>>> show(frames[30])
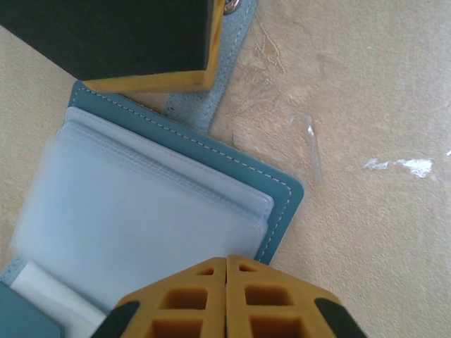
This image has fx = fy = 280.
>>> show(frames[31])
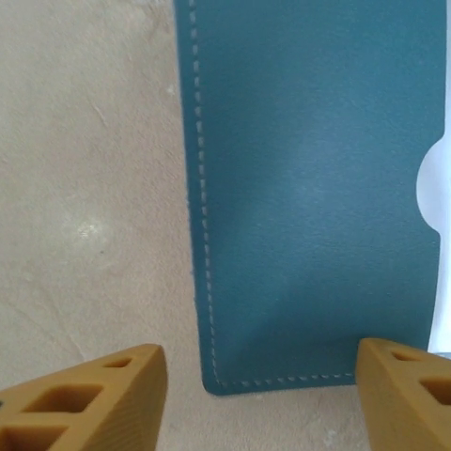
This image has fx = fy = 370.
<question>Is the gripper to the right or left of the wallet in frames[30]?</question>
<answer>right</answer>
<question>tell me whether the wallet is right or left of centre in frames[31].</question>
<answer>right</answer>
